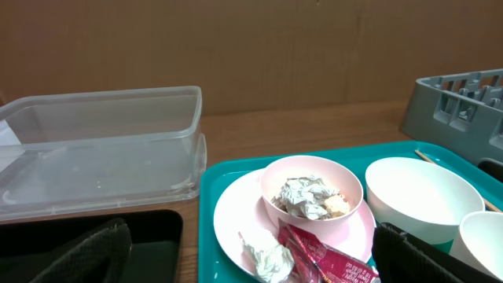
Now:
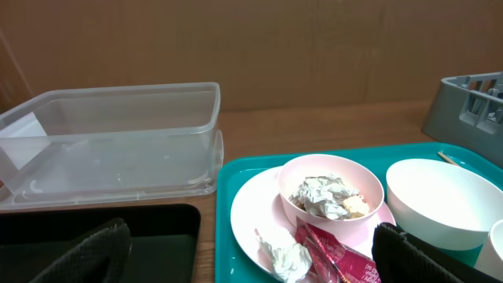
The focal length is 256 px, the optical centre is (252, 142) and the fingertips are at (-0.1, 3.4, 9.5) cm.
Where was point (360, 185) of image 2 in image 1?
[340, 185]
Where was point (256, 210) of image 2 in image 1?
[240, 213]
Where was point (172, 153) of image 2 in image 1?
[154, 159]
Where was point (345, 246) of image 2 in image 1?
[326, 245]
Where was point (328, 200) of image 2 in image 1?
[308, 201]
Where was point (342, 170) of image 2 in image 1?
[323, 170]
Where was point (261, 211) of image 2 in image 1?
[244, 214]
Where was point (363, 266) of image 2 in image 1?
[344, 265]
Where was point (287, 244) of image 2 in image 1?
[269, 246]
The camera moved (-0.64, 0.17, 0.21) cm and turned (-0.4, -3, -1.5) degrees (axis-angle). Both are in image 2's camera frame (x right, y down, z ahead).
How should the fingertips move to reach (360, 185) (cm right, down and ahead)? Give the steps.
Match in image 1: (340, 185)
Lens distortion: small
With the camera's turn undone = (340, 185) rotated by (0.4, 3, 1.5) degrees = (354, 186)
Shift in x = 354 - 360 = -6 px, too small to triangulate
Depth by eye ≈ 31.7 cm
Right of the camera = (x - centre x) * depth / focal length = (360 - 252) * 31.7 / 256 = 13.4 cm
Down from the camera = (y - centre y) * depth / focal length = (185 - 142) * 31.7 / 256 = 5.3 cm
From the fingertips = (right, down, depth) - fingertips = (13.4, 5.3, 31.7) - (-0.1, 3.4, 9.5) = (13.5, 1.9, 22.2) cm
Between the fingers? no
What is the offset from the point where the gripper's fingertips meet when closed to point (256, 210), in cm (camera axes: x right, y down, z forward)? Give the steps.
Match in image 1: (240, 213)
Lens distortion: small
With the camera's turn undone = (240, 213) rotated by (0.4, 3, 1.5) degrees = (252, 211)
Shift in x = 252 - 256 = -4 px, too small to triangulate
Depth by eye ≈ 32.3 cm
Right of the camera = (x - centre x) * depth / focal length = (256 - 252) * 32.3 / 256 = 0.5 cm
Down from the camera = (y - centre y) * depth / focal length = (210 - 142) * 32.3 / 256 = 8.6 cm
From the fingertips = (right, down, depth) - fingertips = (0.5, 8.6, 32.3) - (-0.1, 3.4, 9.5) = (0.6, 5.2, 22.8) cm
Between the fingers? no
